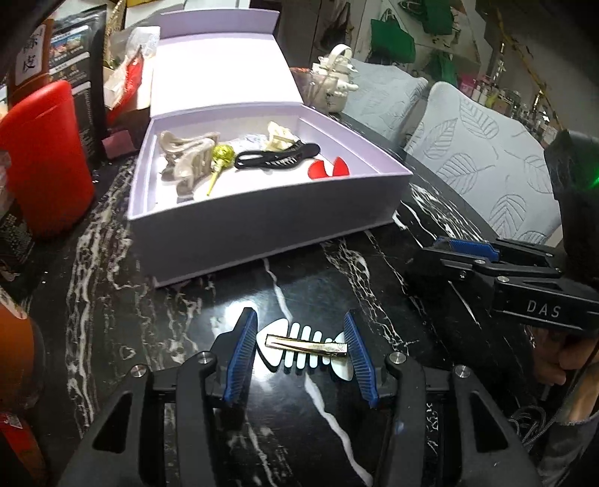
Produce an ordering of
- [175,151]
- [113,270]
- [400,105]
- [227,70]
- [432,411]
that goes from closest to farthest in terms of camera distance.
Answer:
[432,411], [113,270], [175,151], [227,70], [400,105]

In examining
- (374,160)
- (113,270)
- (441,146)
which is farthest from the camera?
(441,146)

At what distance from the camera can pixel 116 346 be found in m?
0.101

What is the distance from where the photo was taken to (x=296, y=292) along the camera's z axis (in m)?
0.152

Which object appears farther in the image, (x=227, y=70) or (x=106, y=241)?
(x=227, y=70)

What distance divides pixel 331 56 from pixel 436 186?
0.390 m

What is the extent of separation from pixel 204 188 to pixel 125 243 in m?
0.094

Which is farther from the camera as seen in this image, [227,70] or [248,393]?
[227,70]

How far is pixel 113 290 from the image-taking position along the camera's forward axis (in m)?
0.125

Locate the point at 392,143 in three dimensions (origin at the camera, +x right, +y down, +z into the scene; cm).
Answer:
(20.5, -23.9, 42.8)

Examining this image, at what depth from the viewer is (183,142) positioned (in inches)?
8.12

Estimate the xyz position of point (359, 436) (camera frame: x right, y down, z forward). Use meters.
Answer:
(0.033, 0.100, 0.093)

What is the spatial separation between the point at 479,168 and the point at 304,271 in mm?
477

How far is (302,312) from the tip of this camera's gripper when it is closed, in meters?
0.013

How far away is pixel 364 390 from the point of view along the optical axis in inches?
2.84

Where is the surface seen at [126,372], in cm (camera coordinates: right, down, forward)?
(-10.1, 7.0, 9.3)

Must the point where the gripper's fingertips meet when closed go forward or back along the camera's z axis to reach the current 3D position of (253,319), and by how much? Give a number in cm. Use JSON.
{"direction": "back", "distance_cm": 1.9}

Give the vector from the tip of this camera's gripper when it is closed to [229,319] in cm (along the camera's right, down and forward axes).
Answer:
(-4.1, 0.5, 0.1)

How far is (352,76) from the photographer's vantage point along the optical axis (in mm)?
450

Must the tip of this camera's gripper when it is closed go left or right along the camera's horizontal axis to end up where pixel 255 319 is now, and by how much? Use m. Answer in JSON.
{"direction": "left", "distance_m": 0.022}

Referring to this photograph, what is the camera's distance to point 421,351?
0.431ft

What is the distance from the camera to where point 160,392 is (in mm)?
60

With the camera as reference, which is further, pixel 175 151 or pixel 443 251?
pixel 175 151

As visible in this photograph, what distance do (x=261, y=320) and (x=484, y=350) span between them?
184 mm

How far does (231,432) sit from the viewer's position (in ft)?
0.286

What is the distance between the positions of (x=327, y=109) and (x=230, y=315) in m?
0.416

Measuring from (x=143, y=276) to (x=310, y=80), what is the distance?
42.7 cm
